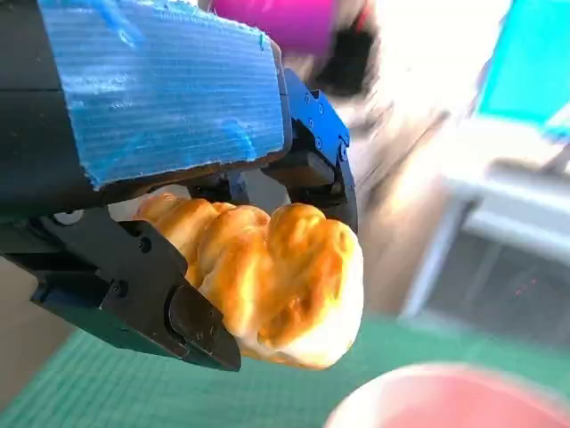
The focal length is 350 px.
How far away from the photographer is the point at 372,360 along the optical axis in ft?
1.049

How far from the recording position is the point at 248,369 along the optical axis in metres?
0.295

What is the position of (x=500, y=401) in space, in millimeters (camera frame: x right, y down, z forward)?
(126, 108, 202)

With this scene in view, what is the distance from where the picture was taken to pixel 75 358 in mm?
277

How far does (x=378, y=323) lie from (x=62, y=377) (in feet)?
0.939

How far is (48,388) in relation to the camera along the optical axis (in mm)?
253

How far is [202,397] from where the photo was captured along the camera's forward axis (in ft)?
0.874

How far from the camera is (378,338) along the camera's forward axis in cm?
34.6

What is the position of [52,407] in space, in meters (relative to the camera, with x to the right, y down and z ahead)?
(-0.162, 0.133, 0.242)

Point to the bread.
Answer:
(268, 281)

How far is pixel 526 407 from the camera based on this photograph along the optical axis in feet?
0.651

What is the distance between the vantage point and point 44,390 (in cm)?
25.1
